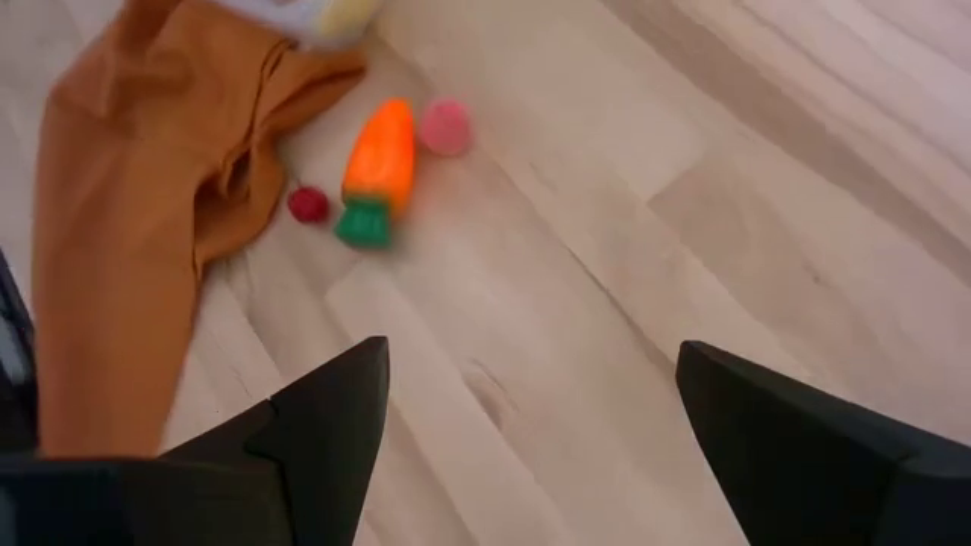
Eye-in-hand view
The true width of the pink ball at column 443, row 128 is 31 millimeters.
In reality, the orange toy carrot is 37 millimeters wide.
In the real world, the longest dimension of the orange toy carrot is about 90 millimeters.
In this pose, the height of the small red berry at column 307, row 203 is 18 millimeters.
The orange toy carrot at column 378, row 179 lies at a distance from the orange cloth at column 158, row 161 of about 181 millimeters.
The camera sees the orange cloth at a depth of 340 millimeters.
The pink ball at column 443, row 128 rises 24 millimeters from the table.
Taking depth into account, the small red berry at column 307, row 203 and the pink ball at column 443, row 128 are 95 millimeters apart.
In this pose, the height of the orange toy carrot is 35 millimeters.
